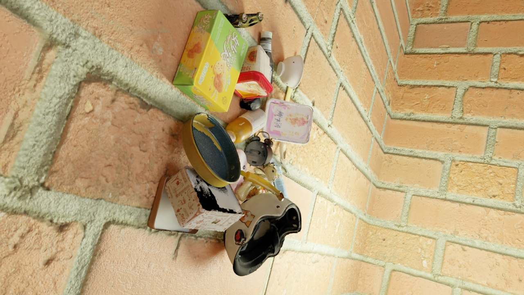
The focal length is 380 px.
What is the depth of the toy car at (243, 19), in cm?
104.9
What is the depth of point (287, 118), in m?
1.26
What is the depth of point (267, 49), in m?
1.18
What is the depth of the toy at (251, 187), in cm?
116.1
